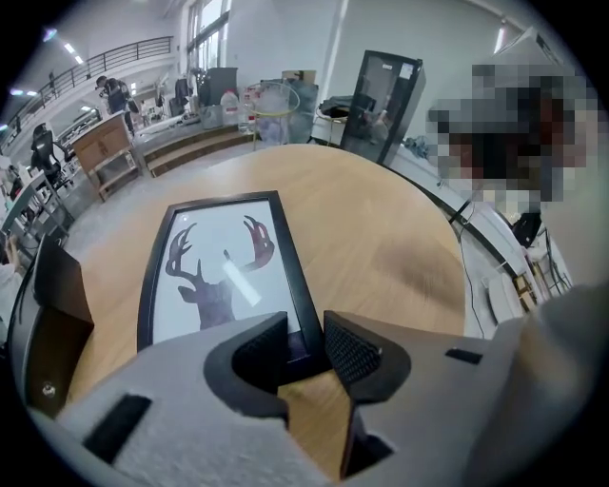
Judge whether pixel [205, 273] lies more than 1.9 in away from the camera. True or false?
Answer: True
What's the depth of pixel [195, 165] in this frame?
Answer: 46.3 in
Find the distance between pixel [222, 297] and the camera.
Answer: 4.3 in
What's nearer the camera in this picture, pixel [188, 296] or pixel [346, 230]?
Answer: Pixel [188, 296]
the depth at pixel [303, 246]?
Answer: 6.2 in
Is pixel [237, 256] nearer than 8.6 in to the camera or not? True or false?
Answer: True
